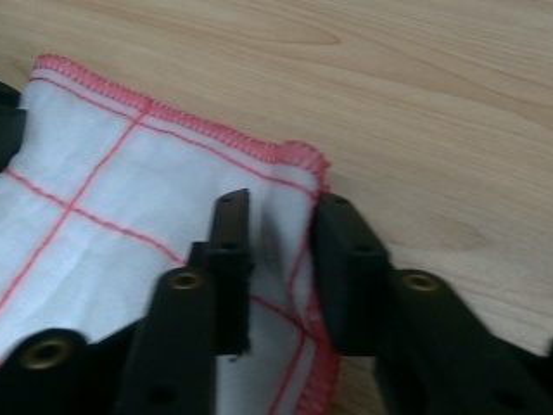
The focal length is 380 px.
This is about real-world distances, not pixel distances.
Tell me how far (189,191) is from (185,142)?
0.063ft

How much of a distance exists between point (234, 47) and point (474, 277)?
119 mm

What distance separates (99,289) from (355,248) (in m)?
0.059

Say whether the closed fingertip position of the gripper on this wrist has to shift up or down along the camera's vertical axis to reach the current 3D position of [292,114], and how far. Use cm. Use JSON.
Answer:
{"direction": "up", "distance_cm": 4.0}

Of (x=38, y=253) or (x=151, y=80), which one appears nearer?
(x=38, y=253)

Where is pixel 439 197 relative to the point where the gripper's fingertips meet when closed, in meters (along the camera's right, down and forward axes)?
(0.052, -0.009, 0.009)

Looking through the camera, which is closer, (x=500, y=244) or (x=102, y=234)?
(x=102, y=234)

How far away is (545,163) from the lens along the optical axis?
5.00 inches

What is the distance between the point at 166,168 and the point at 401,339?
72 mm

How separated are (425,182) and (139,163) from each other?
0.291 feet

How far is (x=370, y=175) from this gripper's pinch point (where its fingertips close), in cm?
3.8

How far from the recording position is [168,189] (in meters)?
0.098

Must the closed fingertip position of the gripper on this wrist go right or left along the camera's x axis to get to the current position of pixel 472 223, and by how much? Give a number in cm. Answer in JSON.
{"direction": "right", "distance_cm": 6.0}

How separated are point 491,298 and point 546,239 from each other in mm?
26

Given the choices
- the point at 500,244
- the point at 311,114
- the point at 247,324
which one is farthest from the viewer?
the point at 311,114

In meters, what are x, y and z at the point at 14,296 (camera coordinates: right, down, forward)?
(-0.063, 0.022, 0.085)

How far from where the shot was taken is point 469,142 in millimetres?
131

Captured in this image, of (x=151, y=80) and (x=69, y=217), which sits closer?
(x=69, y=217)

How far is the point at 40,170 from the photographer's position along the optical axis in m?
0.112

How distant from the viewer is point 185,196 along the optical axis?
0.321ft

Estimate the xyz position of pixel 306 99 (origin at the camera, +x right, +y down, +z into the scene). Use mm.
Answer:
(11, -40, 139)

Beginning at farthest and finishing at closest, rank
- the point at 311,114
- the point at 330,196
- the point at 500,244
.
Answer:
the point at 311,114 > the point at 500,244 > the point at 330,196

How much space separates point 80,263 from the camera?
0.089 metres

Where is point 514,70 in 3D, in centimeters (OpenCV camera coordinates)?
(8.6, -5.0, 14.4)

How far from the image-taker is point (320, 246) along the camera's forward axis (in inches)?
3.41

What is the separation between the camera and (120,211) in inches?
3.74

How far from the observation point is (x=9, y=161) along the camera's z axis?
0.385 ft
